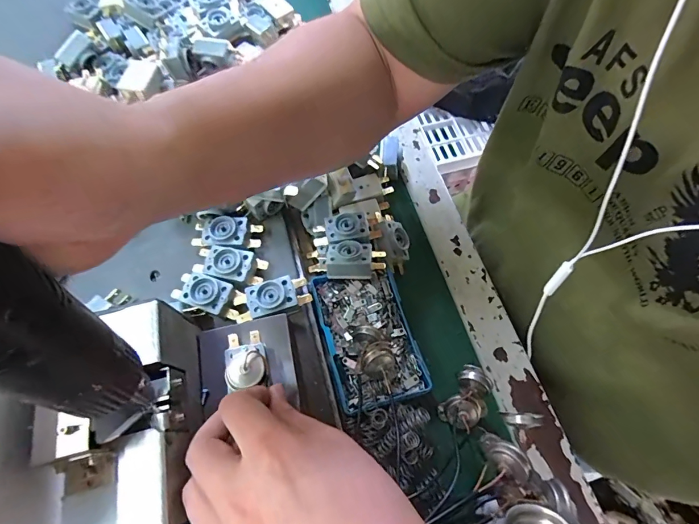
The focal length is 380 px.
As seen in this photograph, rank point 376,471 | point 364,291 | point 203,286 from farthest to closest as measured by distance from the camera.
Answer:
point 364,291
point 203,286
point 376,471

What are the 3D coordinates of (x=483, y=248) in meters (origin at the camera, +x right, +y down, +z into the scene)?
(0.138, -0.014, 0.395)

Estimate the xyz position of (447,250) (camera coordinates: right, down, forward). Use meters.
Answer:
(0.093, -0.010, 0.367)

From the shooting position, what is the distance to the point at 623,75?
206 millimetres

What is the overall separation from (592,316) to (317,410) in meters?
0.21

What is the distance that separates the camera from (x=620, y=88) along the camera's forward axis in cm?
20.9

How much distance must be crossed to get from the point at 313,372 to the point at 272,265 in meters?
0.10

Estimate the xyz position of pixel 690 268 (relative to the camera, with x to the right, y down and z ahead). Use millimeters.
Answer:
(174, 3, 196)

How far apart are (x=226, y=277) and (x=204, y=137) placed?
0.17 m

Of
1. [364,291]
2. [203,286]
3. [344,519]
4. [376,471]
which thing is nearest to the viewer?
[344,519]

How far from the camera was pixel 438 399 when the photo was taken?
0.31 meters

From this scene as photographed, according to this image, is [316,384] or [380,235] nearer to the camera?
[316,384]

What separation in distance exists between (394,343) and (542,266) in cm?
13.8

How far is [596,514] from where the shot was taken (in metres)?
0.28

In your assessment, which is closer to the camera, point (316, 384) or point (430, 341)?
point (316, 384)

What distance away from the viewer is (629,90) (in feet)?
0.67

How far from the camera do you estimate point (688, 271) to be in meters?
0.20

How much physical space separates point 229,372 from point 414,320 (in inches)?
6.31

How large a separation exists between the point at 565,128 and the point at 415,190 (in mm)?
165

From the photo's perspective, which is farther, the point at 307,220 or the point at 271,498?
the point at 307,220

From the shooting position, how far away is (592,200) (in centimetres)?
26.6

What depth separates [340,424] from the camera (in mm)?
284

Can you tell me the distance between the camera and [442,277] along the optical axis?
0.35 m
